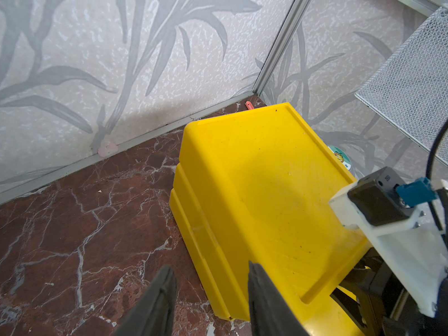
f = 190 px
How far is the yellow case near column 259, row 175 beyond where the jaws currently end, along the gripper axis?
12.0 cm.
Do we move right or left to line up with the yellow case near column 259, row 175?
Right.
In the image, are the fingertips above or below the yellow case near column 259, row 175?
Below.
